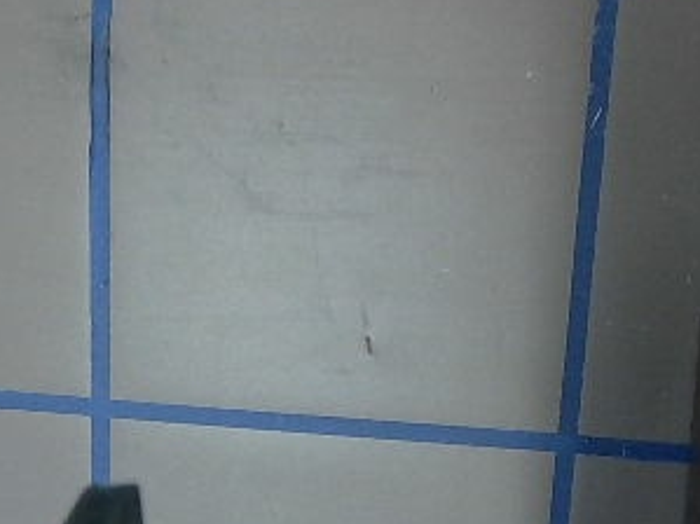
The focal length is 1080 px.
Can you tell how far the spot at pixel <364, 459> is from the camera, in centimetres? 55.7 centimetres.
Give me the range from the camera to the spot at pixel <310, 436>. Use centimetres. 55.8 centimetres.
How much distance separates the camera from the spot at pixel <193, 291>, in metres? 0.552 metres.
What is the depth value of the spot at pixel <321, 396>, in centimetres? 55.4 centimetres.
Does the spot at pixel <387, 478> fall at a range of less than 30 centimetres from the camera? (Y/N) N.
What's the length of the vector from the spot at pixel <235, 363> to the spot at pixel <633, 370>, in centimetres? 20.0 centimetres.
